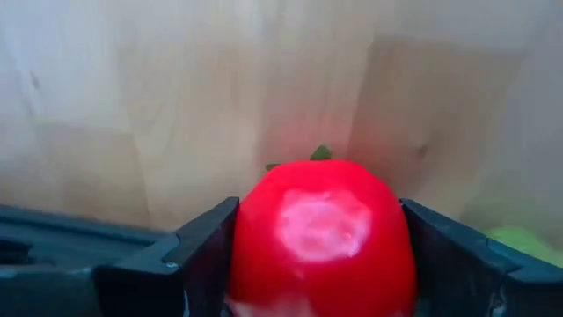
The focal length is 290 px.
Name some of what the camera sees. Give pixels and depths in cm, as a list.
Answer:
- red tomato [321, 238]: 7.8 cm

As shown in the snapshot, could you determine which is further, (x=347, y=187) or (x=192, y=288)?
(x=347, y=187)

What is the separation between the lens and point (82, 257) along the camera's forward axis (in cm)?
14.3

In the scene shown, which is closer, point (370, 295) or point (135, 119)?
point (370, 295)

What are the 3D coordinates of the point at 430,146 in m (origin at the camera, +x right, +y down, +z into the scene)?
(0.062, -0.006, 0.120)

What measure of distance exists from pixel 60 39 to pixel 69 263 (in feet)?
0.343

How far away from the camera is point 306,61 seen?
0.351 feet

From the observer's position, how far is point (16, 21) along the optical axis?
0.366 feet

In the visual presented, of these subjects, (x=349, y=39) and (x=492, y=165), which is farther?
(x=492, y=165)

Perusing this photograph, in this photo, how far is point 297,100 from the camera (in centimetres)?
11.6

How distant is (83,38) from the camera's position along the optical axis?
0.112 metres

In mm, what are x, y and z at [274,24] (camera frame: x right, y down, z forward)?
(-3, -49, 101)

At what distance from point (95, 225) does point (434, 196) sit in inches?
6.94

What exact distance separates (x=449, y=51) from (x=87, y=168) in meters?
0.174

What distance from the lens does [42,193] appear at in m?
0.162

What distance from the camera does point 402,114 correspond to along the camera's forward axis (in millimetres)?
114

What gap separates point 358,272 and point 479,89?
0.083m

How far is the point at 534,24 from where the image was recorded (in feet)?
0.304
